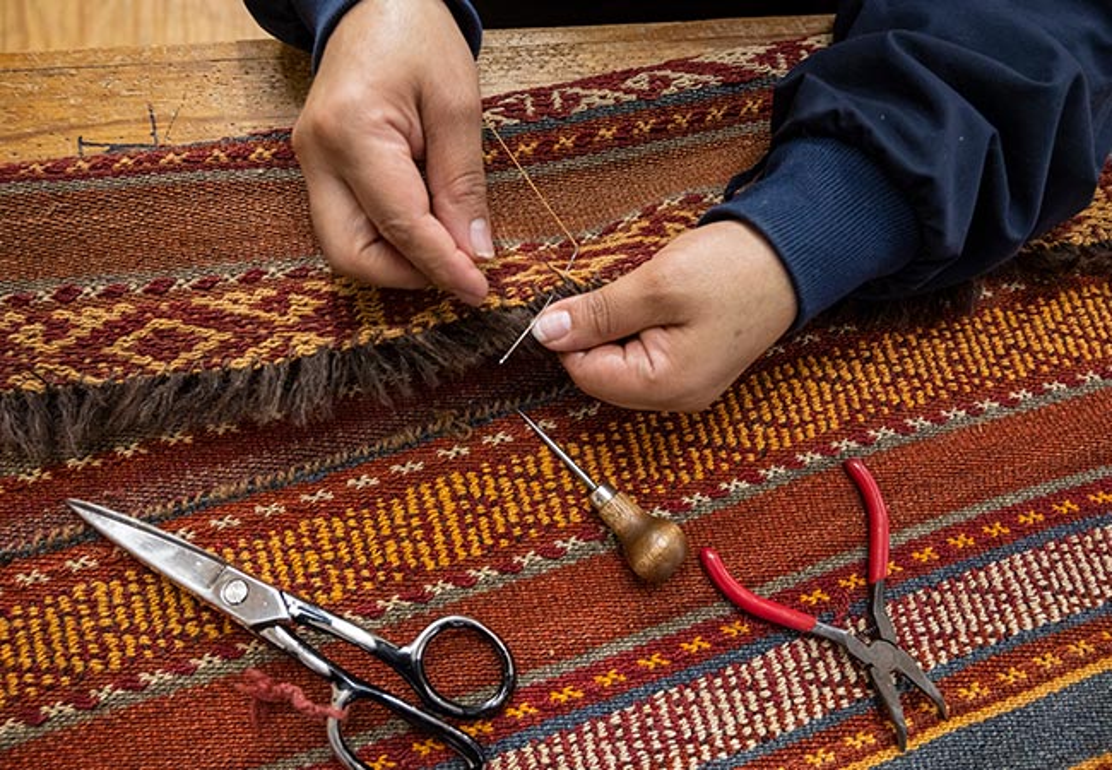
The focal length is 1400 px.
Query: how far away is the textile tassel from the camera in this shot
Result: around 653 mm
